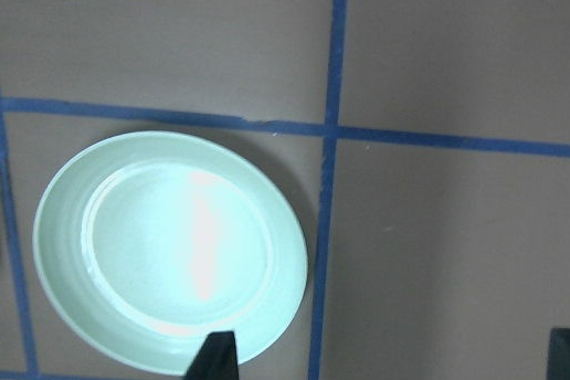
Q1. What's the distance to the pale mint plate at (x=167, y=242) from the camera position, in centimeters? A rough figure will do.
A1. 40 centimeters

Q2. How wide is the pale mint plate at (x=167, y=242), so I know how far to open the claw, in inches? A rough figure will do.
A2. 8 inches

